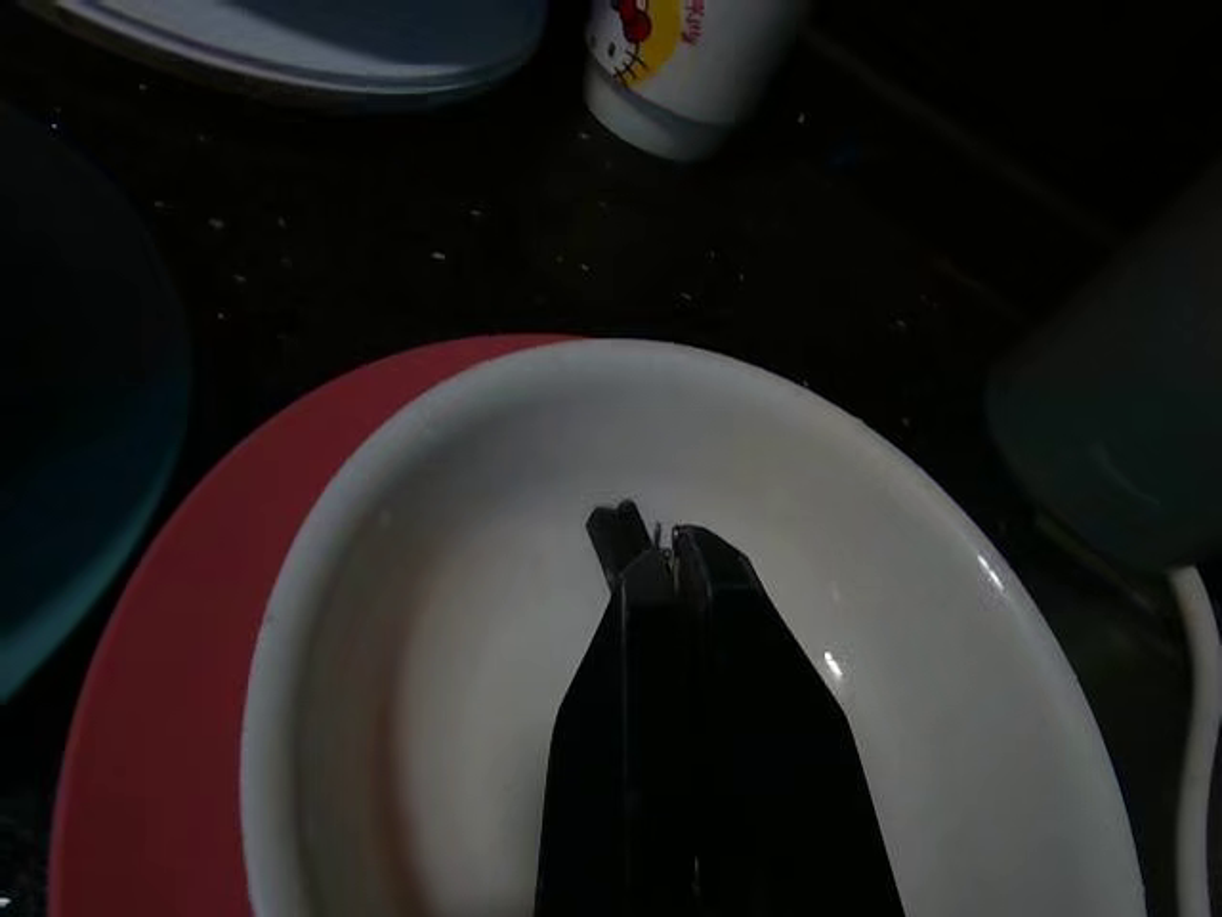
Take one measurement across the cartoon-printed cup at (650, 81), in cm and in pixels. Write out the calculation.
Actual span ≈ 6.7 cm
Endpoints: (585, 81), (766, 81)
Apparent span = 766 − 585 = 181 px
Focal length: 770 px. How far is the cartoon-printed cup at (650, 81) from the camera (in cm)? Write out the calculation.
Distance = focal length × actual span ÷ apparent span = 770 × 6.7 ÷ 181 = 28.5 cm
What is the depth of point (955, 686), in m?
0.163
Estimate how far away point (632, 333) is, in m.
0.244
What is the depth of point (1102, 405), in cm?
25.2
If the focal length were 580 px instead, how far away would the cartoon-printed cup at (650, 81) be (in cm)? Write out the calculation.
Distance = focal length × actual span ÷ apparent span = 580 × 6.7 ÷ 181 = 21.5 cm
